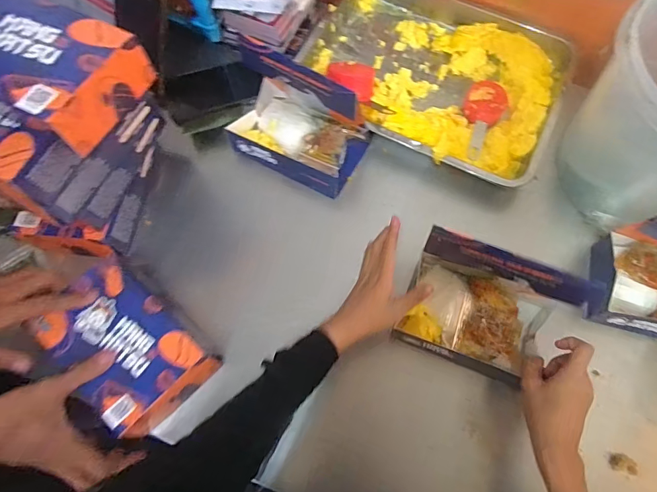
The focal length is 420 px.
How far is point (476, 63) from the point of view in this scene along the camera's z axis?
2.154ft

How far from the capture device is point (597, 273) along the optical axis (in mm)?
517

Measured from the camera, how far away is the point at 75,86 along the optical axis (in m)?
0.38

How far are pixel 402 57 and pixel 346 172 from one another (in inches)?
9.19

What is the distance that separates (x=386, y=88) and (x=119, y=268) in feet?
1.48

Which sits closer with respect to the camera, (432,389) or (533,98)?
(432,389)

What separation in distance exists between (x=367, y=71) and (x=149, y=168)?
34.4 cm

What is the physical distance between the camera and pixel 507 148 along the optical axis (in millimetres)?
578

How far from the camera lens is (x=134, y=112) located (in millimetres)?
513

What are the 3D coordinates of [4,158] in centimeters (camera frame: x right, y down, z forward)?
(-28.7, -8.0, 41.5)

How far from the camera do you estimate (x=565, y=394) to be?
15.64 inches

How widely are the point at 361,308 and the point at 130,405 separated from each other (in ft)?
0.86

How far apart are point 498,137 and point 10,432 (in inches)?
25.75

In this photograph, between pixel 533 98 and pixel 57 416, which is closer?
pixel 57 416

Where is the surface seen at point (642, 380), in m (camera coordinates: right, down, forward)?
(0.399, 0.171, 0.502)

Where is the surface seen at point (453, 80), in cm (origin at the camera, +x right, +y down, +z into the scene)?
(20.7, -27.1, 66.1)

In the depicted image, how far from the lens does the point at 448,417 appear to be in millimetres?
522

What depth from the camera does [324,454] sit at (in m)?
0.53

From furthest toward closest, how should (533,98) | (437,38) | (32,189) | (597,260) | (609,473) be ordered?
(437,38) > (533,98) > (597,260) > (609,473) > (32,189)

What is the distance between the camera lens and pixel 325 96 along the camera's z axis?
0.53 m

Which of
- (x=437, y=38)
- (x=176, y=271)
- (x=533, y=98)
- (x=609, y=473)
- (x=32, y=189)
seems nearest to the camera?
(x=32, y=189)

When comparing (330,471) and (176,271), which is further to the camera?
(176,271)

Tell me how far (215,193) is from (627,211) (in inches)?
24.27
